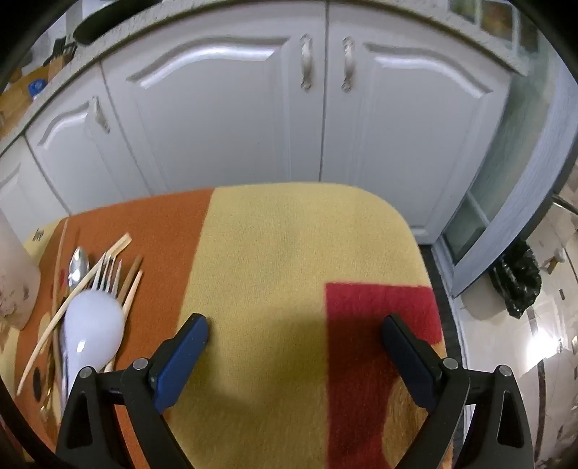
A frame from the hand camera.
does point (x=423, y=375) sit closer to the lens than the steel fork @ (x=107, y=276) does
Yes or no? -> Yes
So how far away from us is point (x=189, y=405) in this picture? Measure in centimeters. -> Approximately 8.7 centimeters
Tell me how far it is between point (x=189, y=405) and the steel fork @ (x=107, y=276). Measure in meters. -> Approximately 0.113 meters
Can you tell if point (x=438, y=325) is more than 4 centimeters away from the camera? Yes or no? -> Yes
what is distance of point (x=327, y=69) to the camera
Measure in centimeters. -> Approximately 27.5 centimeters
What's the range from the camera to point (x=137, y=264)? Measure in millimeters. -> Approximately 135 millimeters
